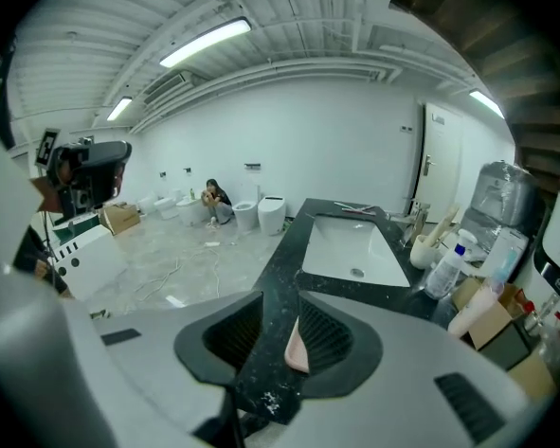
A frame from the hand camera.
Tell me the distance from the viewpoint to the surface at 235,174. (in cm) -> 272.6
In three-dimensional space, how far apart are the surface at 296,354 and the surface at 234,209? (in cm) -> 231.7
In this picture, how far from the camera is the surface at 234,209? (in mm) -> 2305
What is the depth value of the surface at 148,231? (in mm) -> 2393
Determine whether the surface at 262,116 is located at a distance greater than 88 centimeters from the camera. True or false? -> True
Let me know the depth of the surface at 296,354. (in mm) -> 164
